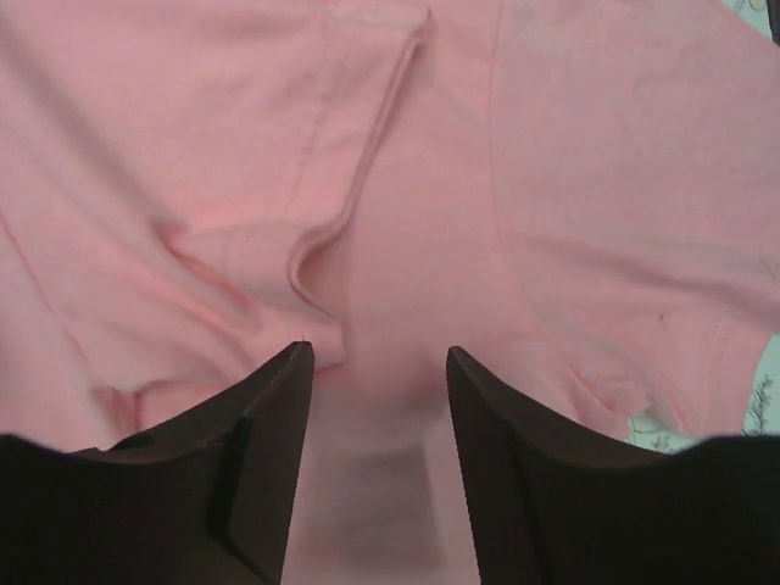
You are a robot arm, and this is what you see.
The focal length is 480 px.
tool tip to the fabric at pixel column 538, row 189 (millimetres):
89
